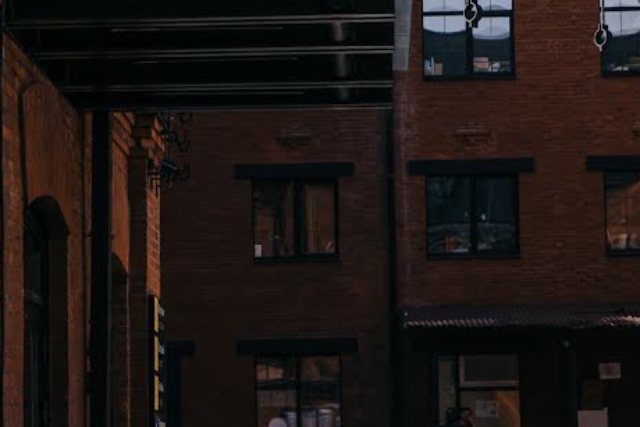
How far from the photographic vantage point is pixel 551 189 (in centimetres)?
3415

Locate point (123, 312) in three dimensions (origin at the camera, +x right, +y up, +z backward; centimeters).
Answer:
(-148, -74, -1497)

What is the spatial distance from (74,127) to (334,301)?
22001 millimetres

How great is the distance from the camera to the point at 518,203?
34.3 metres

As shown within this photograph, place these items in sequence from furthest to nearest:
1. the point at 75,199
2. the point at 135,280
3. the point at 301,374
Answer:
the point at 301,374 → the point at 135,280 → the point at 75,199

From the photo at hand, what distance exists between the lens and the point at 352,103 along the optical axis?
11740 mm

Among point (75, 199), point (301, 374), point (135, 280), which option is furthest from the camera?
point (301, 374)

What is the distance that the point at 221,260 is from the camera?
3418 centimetres

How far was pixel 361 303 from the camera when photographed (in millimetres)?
34055

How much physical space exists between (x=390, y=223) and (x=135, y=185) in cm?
1908

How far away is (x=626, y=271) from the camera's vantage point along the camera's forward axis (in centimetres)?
3404

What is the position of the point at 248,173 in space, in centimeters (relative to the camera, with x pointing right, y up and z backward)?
(-124, 70, -3442)

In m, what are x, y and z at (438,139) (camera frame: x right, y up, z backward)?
(2.04, 1.26, -34.25)

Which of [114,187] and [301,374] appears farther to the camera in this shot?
[301,374]

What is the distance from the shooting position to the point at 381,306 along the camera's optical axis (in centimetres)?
3403

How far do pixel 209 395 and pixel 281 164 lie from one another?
4173mm

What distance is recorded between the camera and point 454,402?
113 feet

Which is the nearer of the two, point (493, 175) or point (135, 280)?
point (135, 280)

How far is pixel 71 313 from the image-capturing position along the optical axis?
479 inches

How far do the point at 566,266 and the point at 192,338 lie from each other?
6500 millimetres

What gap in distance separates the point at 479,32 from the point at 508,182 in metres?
2.66

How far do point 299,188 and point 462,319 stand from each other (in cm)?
386
